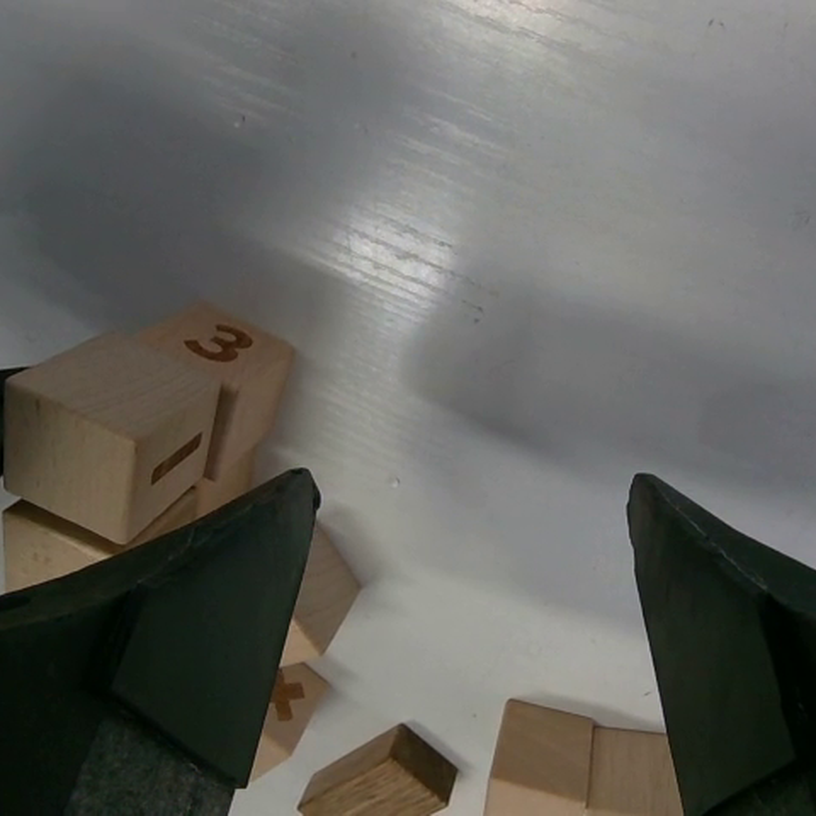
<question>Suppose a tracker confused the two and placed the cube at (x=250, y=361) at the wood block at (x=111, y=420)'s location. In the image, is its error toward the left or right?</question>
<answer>Left</answer>
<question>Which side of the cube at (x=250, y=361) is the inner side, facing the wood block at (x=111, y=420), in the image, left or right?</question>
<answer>Left</answer>
